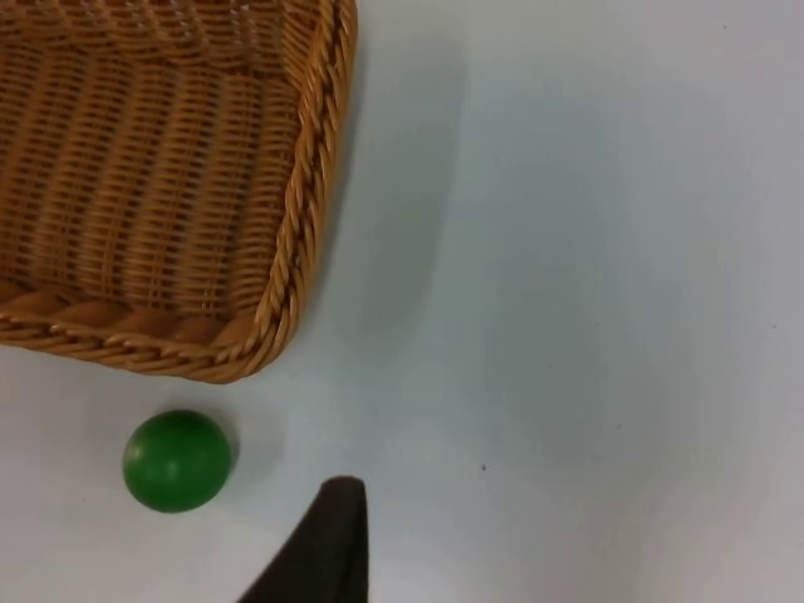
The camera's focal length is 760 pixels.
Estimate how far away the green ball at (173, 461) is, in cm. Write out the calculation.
Real size ≈ 4.4 cm
Edge pixels: (123, 461), (231, 461)
Size in the image = 231 - 123 = 108 px
Depth = focal length * real size / size in the image = 760 * 4.4 / 108 = 31.0 cm
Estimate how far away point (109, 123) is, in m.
0.381
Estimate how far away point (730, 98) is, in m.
0.383
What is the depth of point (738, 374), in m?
0.349
